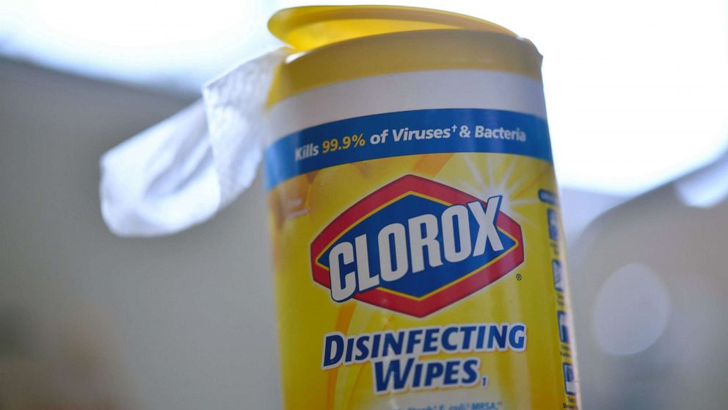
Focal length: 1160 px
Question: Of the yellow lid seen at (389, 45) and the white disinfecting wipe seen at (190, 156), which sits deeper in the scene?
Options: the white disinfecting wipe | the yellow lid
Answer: the white disinfecting wipe

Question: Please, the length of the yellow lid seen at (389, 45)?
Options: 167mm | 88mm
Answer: 88mm

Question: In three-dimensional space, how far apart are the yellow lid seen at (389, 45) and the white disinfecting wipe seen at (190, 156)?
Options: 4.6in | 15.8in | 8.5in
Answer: 4.6in

